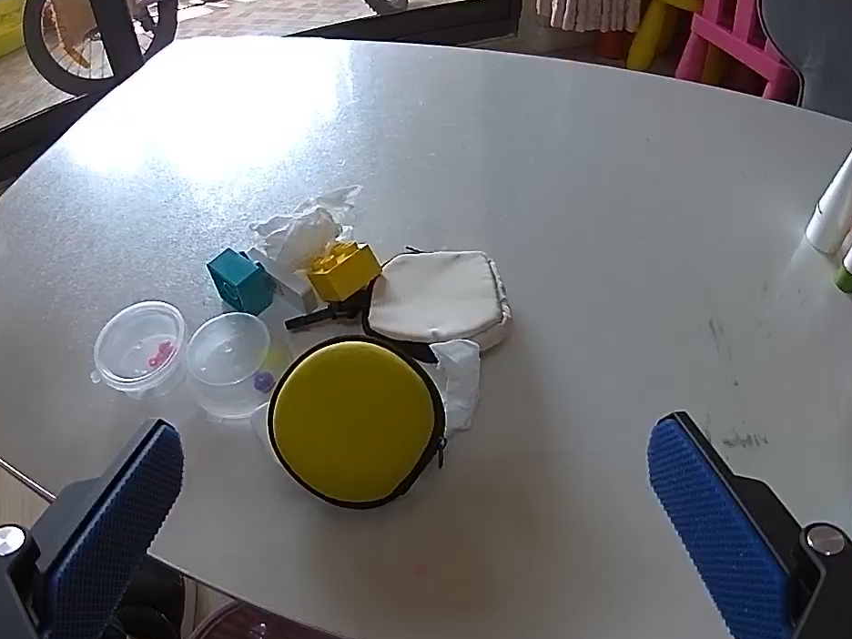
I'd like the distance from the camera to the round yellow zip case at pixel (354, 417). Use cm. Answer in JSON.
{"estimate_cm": 24.0}
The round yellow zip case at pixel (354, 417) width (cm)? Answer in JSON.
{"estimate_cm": 7.6}
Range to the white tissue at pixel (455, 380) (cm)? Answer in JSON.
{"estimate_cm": 26.1}
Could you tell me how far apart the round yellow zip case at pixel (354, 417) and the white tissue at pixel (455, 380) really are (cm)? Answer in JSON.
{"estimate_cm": 5.2}
